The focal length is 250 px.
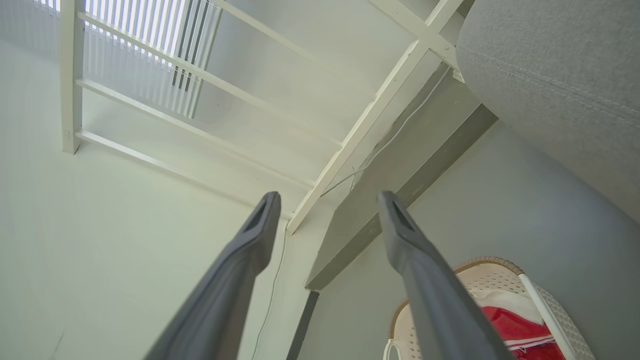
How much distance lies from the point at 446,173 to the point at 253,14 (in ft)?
2.54

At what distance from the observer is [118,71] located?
2.635 feet

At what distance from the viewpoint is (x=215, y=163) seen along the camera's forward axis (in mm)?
945

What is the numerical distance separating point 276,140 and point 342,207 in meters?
0.40

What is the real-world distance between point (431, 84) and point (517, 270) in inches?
26.60

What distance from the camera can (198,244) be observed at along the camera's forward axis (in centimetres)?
90.3

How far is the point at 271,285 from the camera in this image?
0.99 meters

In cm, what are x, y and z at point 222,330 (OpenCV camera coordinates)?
(-2.3, 3.6, 5.8)

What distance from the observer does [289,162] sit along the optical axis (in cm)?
107.4

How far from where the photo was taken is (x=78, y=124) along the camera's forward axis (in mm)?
753

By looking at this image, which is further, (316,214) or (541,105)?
(316,214)

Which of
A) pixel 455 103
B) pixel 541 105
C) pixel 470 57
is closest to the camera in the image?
pixel 541 105

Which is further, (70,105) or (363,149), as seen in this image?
(363,149)

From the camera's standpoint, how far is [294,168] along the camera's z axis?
1090mm

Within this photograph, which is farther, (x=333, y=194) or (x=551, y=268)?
(x=333, y=194)

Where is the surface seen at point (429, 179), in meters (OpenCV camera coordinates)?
(0.319, 0.001, 0.705)

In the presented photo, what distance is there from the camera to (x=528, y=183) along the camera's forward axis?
18.55 inches

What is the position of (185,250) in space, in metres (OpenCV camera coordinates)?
(-0.491, 0.261, 0.884)

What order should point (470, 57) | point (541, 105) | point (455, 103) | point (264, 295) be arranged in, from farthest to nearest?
point (264, 295) > point (455, 103) > point (470, 57) > point (541, 105)

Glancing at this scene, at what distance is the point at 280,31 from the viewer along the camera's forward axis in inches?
31.81

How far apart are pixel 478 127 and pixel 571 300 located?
16.19 inches

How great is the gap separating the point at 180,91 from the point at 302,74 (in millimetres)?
438
